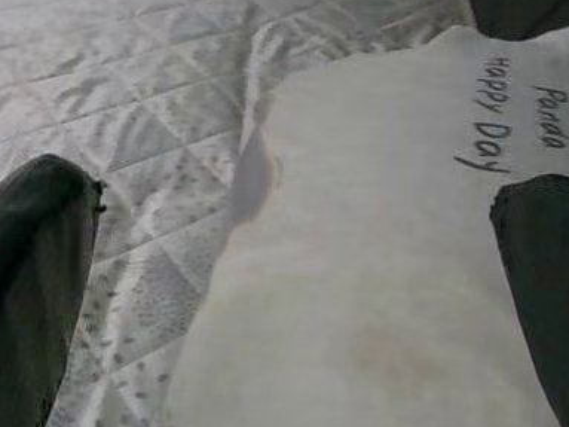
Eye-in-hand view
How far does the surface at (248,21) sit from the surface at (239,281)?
Roughly 55.8 cm

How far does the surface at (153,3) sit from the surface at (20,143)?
Roughly 34.0 cm

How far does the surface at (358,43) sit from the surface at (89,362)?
Roughly 54.9 cm

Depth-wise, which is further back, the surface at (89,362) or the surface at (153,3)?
The surface at (153,3)

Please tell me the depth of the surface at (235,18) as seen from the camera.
Roughly 82.6 cm

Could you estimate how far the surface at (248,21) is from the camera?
Roughly 82.3 cm

